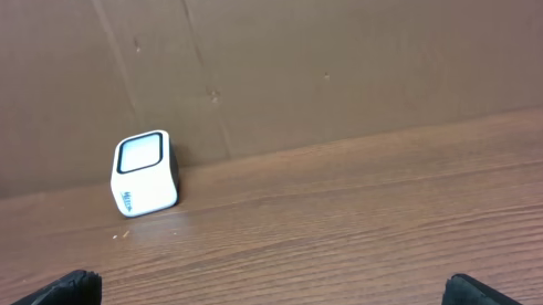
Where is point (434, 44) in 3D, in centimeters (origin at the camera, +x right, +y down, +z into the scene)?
(24.7, -16.3, 54.3)

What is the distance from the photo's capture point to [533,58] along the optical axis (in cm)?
53.7

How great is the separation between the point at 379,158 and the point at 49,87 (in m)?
0.578

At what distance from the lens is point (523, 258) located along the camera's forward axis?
12.21 inches

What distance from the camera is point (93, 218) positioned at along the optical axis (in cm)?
56.5

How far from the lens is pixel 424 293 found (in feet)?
0.989

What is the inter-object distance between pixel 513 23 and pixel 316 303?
493 millimetres

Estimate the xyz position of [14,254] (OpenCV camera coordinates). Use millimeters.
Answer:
(-373, 149, 516)

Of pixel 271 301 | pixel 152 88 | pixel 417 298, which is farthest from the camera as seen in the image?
pixel 152 88

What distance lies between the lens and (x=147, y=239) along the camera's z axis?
0.476 meters

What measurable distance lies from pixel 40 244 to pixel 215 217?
273 millimetres

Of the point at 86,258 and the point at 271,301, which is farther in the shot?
the point at 86,258

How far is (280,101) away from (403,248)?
32.9 cm

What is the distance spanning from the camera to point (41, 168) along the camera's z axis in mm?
711

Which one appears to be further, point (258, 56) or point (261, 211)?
point (258, 56)

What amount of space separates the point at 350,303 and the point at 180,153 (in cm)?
44.6

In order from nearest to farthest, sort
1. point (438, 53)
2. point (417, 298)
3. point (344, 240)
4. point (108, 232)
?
point (417, 298) < point (344, 240) < point (108, 232) < point (438, 53)

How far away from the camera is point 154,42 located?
1.907 ft

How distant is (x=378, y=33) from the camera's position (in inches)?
21.43

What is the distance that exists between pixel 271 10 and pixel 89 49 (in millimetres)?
310

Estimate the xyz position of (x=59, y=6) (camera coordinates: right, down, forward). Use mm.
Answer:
(-337, -233, 571)

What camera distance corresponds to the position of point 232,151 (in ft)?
2.143

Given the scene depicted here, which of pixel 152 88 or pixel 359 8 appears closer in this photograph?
pixel 359 8
